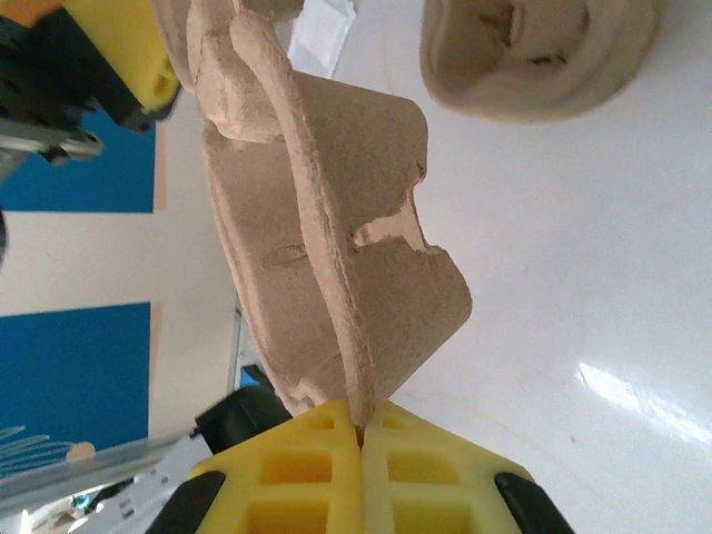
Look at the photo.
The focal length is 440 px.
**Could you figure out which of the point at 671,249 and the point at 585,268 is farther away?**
point at 585,268

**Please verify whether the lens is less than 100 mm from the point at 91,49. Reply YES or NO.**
NO

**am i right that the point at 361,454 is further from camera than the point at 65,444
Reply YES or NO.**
NO

